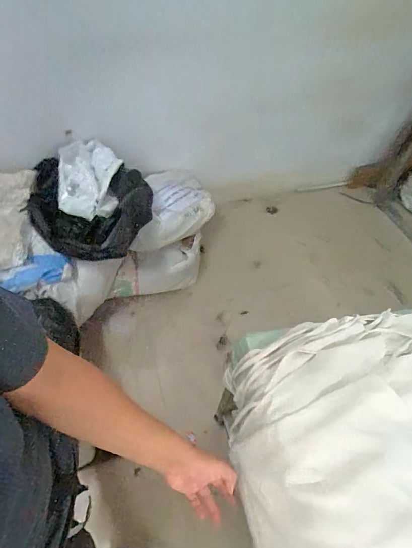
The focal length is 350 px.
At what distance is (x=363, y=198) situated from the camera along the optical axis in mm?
1784

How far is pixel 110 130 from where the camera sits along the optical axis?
151.4 cm

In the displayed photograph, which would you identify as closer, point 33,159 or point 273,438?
point 273,438

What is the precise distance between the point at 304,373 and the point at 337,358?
7.8cm

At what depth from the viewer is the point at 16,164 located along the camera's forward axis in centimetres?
129.6

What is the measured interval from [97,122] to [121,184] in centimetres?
49.6

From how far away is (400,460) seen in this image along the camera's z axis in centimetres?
51.1

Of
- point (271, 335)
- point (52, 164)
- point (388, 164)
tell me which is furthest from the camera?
point (388, 164)

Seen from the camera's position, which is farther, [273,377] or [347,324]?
[347,324]

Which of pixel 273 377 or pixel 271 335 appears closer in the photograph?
pixel 273 377

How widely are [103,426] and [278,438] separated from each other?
256mm

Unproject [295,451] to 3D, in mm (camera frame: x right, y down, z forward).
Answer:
(128, 255, 496)

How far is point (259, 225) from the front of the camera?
5.961 ft

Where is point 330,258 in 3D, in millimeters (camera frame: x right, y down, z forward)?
(668, -85, 1853)

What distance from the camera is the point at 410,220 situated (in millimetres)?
1720

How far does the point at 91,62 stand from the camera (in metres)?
1.282

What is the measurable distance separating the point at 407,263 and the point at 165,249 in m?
1.228

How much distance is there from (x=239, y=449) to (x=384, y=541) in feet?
0.705

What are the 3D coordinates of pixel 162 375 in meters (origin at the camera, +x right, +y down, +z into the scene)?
(-0.194, 0.455, 1.541)

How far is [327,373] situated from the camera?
0.571 metres

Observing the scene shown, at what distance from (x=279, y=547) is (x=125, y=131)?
1500mm

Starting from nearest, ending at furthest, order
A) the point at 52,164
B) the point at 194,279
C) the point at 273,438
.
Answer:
the point at 273,438 < the point at 52,164 < the point at 194,279

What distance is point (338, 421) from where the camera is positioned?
52.1 cm
